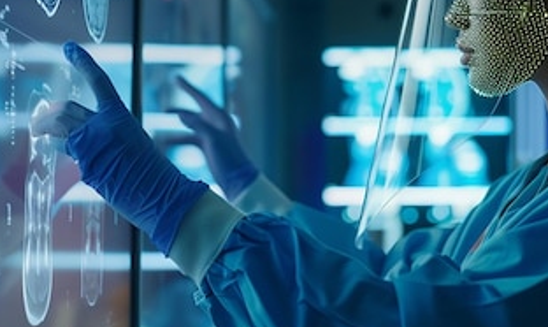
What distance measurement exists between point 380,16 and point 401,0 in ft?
0.27

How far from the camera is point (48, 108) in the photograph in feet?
4.10

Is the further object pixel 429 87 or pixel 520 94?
pixel 520 94

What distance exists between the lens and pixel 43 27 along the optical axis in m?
1.24

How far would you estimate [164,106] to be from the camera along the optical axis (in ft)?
6.29

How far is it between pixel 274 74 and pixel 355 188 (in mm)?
1605

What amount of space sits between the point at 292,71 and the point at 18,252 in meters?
4.14

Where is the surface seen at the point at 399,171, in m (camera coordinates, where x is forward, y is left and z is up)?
(1.50, -0.17, -0.01)

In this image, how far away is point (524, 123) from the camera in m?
3.16

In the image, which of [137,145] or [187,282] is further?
[187,282]

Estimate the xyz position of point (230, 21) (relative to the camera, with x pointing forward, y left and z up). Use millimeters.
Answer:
(2980, 114, 375)

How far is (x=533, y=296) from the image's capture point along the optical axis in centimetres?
111

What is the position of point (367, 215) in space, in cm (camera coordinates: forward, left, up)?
(149, -12, -7)

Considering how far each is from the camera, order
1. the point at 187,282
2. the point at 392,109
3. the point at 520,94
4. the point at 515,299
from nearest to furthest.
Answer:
1. the point at 515,299
2. the point at 392,109
3. the point at 187,282
4. the point at 520,94

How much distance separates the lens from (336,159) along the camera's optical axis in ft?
11.1

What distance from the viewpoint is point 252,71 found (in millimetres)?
3752

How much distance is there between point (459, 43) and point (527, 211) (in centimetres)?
24

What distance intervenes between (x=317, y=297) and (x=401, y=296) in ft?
0.27

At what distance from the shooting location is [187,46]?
2.21m

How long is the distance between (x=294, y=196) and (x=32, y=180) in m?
3.93

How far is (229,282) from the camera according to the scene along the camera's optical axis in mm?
1146

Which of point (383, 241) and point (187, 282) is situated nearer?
point (187, 282)

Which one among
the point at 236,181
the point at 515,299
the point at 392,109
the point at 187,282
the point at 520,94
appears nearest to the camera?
the point at 515,299
